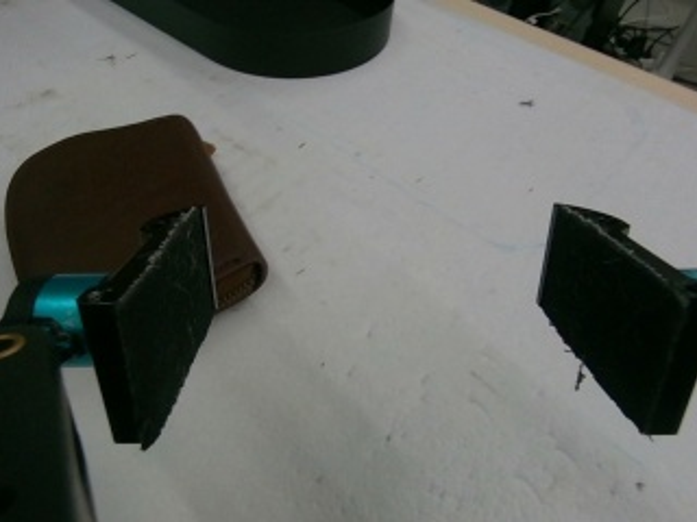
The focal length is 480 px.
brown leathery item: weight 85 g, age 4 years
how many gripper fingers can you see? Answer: there are two gripper fingers in view.
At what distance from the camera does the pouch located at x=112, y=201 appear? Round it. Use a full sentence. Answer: The camera is separated from the pouch located at x=112, y=201 by 19 centimeters.
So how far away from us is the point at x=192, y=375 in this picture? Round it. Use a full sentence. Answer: Along the camera's viewing axis, the point at x=192, y=375 is 18 centimeters out.
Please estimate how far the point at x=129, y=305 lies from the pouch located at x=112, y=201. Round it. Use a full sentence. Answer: The 3D distance between the point at x=129, y=305 and the pouch located at x=112, y=201 comes to 13 centimeters.
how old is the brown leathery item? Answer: it's 4 years old.
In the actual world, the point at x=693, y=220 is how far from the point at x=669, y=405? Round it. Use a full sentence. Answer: A string stretched from the point at x=693, y=220 to the point at x=669, y=405 would measure 22 centimeters.
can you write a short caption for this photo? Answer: an open robot gripper over a white work surface, with a brown leathery item and a dark rounded tray nearby.
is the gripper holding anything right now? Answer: no, its jaws are open and there's nothing between them.
